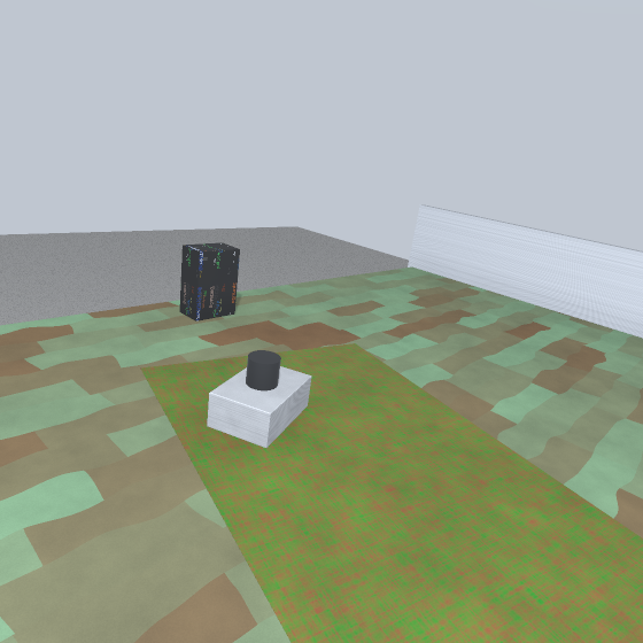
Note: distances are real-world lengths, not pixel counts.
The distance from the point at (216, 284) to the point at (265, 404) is 28.1 centimeters.
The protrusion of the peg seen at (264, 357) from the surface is 2.5 centimeters.
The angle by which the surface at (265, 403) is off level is 0°.
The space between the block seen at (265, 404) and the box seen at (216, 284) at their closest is 18.7 centimeters.
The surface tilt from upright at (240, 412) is 0°.
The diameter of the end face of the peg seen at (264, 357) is 2.8 centimeters.
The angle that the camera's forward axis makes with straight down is 70°.
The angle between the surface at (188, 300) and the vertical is 0°.
